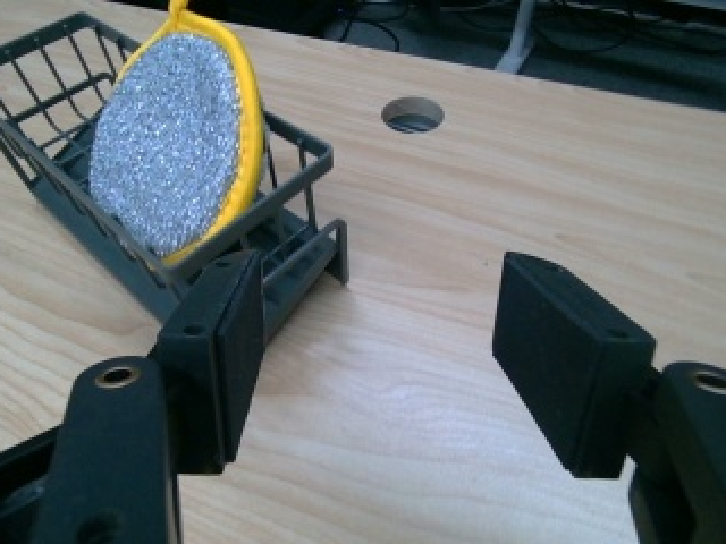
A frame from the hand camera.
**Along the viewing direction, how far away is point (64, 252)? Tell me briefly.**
Depth: 32.0 cm.

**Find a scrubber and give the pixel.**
(171, 159)

